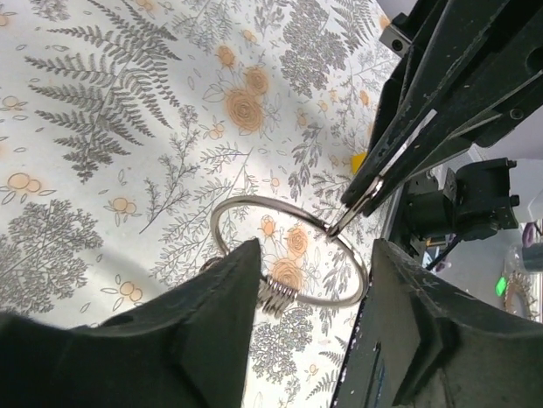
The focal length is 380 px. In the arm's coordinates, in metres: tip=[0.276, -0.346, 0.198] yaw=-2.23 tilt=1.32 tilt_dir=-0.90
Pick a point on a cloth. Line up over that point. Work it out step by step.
Cloth: pixel (156, 101)
Going straight down, the gripper lands at: (145, 288)
Gap right in the image ≈ -0.019 m, ignoring height (the point only appears right of the landing spot because of the viewpoint)
Gap up in the image ≈ 0.150 m
Image right, in the arm's axes = (cos(yaw), sin(yaw)) = (cos(-2.23), sin(-2.23)) = (-0.612, -0.790)
Image up, in the arm's axes = (-sin(yaw), cos(yaw)) = (0.790, -0.612)
Move = gap right × image right + gap up × image up = -0.019 × (-0.612, -0.790) + 0.150 × (0.790, -0.612) = (0.130, -0.077) m
New position = tip + move = (0.276, -0.346) + (0.130, -0.077) = (0.406, -0.423) m
Length of the move = √(0.130² + (-0.077)²) = 0.151 m
Lined up to begin with (within 0.02 m)? 0.151 ≥ 0.02, so no
